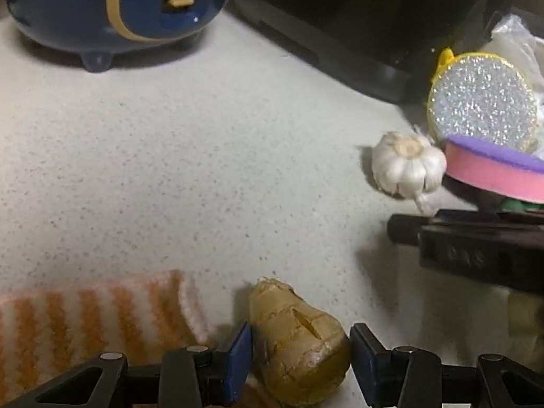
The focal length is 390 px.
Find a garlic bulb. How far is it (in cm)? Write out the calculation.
Location: (408, 168)
Opposite edges: (372, 161), (445, 171)
Span in pixels = √((445 - 372)² + (171 - 161)²) = 74 px
True span ≈ 5.5 cm
Depth = focal length · true span / span in pixels = 390 · 5.5 / 74 = 29.0 cm
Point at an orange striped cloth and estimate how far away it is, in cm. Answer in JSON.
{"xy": [12, 332], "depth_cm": 13.4}
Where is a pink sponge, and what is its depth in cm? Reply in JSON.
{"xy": [505, 170], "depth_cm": 27.3}
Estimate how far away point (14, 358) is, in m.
0.127
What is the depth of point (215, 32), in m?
0.383
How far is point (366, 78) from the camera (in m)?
0.364
